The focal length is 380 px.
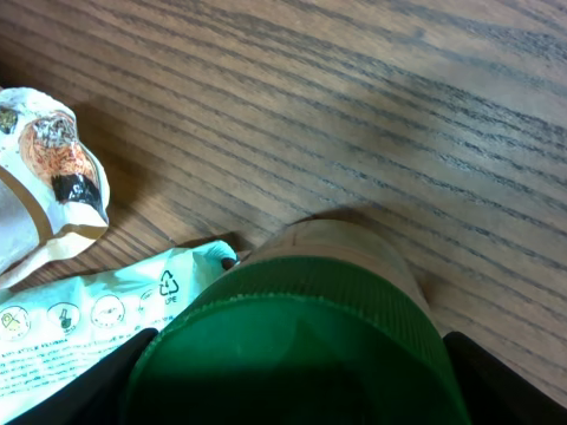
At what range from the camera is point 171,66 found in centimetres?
15.5

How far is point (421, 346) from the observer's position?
65 millimetres

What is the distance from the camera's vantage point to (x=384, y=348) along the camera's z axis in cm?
6.3

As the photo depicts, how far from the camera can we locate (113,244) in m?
0.17

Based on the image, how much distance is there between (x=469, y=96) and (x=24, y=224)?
171 millimetres

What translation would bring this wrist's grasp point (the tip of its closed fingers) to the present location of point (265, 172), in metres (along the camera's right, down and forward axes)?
(-0.014, -0.050, 0.055)

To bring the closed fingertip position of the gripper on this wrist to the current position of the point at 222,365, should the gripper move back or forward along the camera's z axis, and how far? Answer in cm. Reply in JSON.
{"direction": "back", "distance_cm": 2.6}

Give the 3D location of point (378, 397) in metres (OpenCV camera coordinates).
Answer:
(0.016, 0.031, 0.064)

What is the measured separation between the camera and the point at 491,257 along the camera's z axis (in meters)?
0.13

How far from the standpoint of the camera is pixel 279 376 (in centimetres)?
6.7

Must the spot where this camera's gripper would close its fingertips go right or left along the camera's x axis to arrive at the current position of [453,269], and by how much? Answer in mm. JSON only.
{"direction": "right", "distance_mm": 55}

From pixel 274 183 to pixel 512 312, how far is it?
0.325 ft

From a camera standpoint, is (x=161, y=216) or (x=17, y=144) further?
(x=161, y=216)

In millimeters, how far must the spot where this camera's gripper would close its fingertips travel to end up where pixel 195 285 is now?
57

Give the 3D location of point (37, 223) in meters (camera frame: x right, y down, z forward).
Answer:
(-0.095, 0.004, 0.155)

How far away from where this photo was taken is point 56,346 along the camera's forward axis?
156 millimetres

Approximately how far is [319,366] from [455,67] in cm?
11.1

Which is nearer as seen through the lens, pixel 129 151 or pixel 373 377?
pixel 373 377

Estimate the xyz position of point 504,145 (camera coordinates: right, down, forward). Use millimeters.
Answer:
(76, -23, 125)

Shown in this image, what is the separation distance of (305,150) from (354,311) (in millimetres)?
90

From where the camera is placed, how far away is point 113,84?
16.3cm

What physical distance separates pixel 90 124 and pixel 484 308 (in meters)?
0.17

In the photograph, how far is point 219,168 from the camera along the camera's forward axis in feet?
0.51

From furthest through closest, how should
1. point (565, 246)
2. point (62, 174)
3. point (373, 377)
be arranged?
point (62, 174), point (565, 246), point (373, 377)

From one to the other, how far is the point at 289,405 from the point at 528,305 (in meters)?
0.11

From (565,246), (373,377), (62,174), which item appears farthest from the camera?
(62,174)

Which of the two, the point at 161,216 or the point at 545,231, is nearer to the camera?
the point at 545,231
